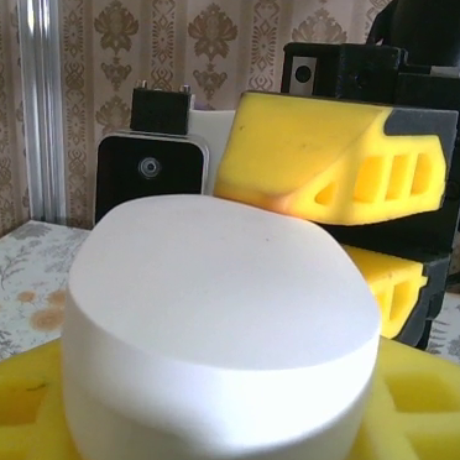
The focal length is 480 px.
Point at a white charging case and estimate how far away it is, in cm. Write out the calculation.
Location: (221, 332)
Edges: (62, 332), (379, 332)
Apparent span = 379 − 62 = 317 px
Physical span ≈ 3.7 cm
Distance from the camera = focal length × physical span ÷ apparent span = 480 × 3.7 ÷ 317 = 5.6 cm
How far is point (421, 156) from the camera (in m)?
0.12
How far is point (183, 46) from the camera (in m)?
0.66
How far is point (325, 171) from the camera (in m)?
0.09
